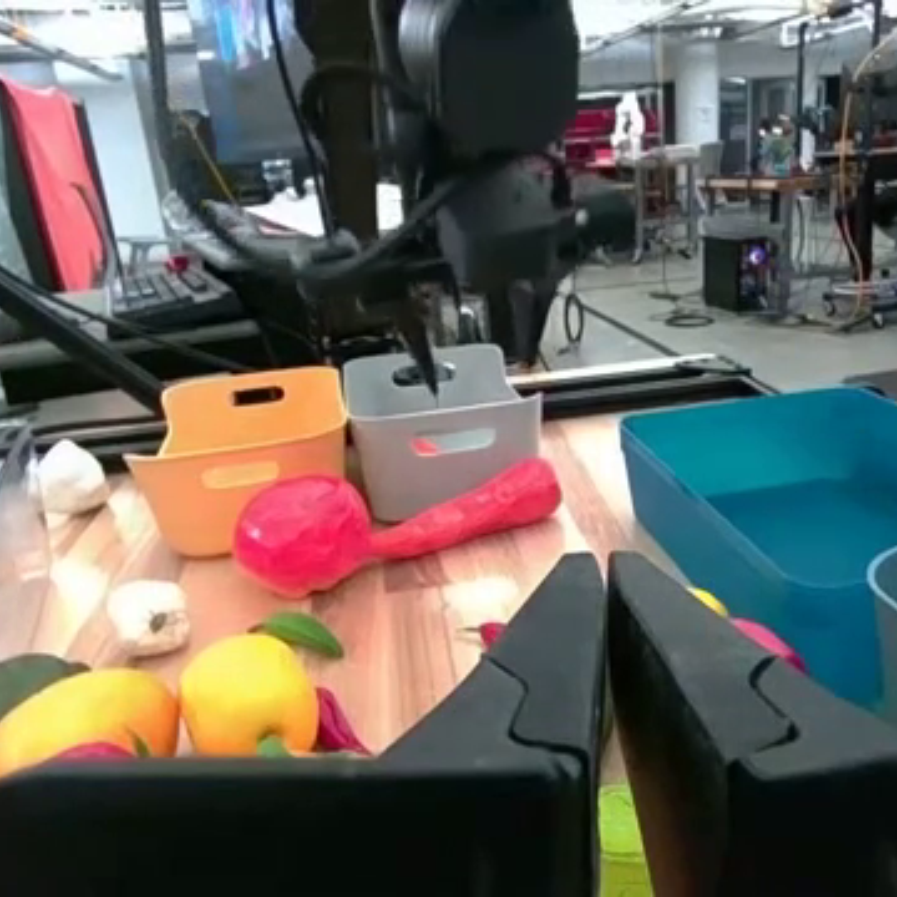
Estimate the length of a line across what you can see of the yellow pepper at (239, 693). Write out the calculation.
Actual size ≈ 5.4 cm
Endpoints: (180, 693), (317, 693)
Size in pixels = 317 − 180 = 137 px
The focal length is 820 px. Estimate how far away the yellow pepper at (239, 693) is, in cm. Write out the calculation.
Distance = focal length × actual size / size in pixels = 820 × 5.4 / 137 = 32.3 cm
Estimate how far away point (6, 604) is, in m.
0.41
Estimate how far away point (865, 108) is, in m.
4.52
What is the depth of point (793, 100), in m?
4.90
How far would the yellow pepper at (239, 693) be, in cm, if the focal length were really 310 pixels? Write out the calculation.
Distance = focal length × actual size / size in pixels = 310 × 5.4 / 137 = 12.2 cm
